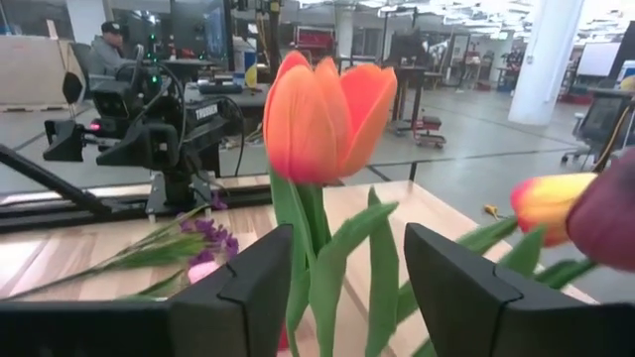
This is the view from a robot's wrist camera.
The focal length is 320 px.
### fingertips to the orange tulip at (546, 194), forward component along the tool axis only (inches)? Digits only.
1.4

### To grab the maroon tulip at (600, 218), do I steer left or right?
right

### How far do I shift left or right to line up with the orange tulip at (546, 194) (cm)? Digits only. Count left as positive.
-9.1

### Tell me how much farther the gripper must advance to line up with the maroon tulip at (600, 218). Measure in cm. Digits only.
0.9

